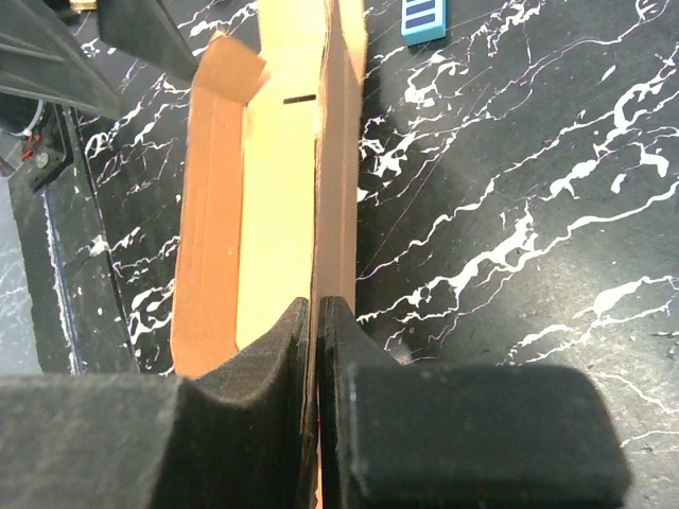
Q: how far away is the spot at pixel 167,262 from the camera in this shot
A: 371 mm.
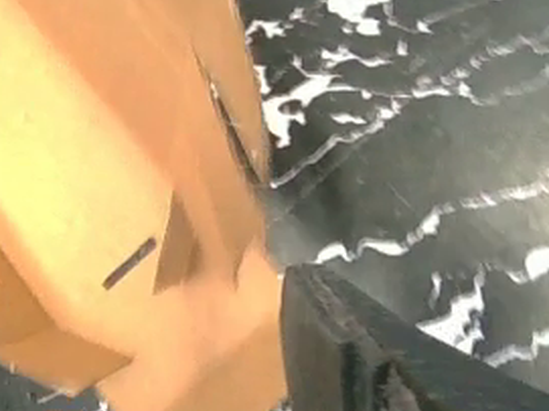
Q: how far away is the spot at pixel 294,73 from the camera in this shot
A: 313 mm.
